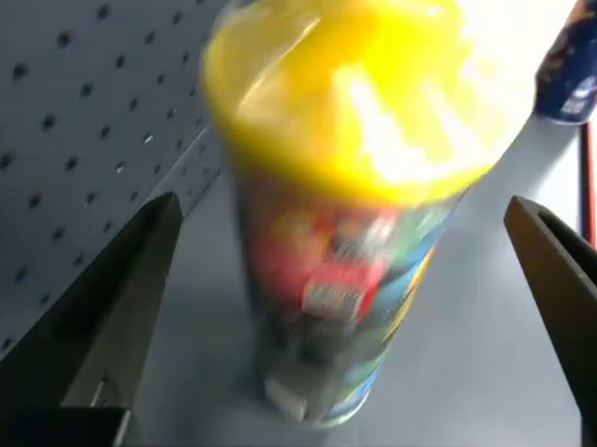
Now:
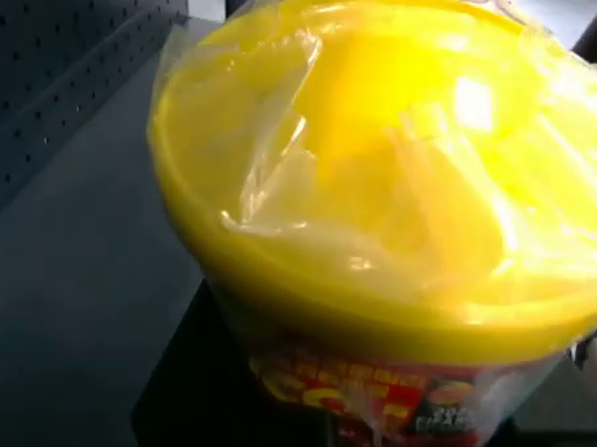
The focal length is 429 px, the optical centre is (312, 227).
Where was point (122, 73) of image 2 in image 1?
hidden
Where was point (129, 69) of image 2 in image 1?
hidden
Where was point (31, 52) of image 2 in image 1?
hidden
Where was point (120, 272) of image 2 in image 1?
hidden
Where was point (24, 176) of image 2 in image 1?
[214, 170]
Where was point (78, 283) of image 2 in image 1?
hidden
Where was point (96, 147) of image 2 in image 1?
hidden
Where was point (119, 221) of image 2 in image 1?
hidden
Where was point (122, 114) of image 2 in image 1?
hidden
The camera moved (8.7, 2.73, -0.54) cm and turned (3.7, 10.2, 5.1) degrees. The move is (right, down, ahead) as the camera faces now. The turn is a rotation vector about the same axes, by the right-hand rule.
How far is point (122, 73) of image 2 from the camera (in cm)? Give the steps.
Match in image 1: hidden, so can't triangulate
Depth ≈ 45.5 cm
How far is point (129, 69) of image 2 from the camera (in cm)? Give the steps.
Match in image 1: hidden, so can't triangulate
Depth ≈ 46.3 cm
